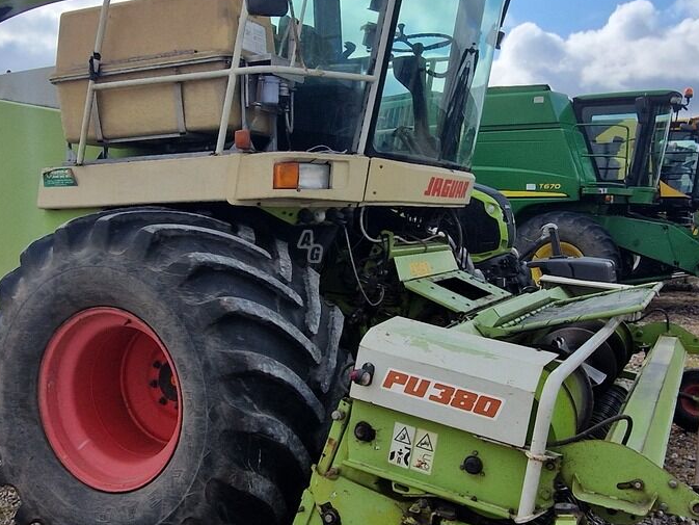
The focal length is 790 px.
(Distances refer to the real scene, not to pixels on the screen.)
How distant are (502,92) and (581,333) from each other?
886 cm

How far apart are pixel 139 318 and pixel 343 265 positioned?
1.26m

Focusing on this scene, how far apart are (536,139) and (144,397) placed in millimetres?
9140

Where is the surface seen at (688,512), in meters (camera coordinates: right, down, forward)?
(0.94, 0.69, 2.27)

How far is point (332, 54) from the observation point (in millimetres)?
3466

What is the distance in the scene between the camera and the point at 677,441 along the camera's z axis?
4623mm

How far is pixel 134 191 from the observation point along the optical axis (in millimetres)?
3298

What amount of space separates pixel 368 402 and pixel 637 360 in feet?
17.2

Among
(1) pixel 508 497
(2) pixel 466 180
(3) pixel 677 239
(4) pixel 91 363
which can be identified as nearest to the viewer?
(1) pixel 508 497

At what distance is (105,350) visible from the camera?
3.25m

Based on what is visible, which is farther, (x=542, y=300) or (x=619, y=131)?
(x=619, y=131)

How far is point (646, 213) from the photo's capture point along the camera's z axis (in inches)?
492

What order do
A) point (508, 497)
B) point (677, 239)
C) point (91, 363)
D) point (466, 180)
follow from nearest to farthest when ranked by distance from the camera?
point (508, 497) → point (91, 363) → point (466, 180) → point (677, 239)

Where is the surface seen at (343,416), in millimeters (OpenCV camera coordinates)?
(-24, 499, 2588)

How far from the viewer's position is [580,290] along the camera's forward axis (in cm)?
400

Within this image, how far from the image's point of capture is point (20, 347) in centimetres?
313

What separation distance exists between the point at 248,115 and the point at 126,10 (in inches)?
30.4

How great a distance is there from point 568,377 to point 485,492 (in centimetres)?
71

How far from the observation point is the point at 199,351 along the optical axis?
8.79 feet

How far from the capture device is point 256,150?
3.24 meters

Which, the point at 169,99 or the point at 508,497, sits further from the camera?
the point at 169,99

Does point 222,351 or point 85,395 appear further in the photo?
point 85,395

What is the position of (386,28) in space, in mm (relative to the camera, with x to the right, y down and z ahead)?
(157, -1006, 3376)
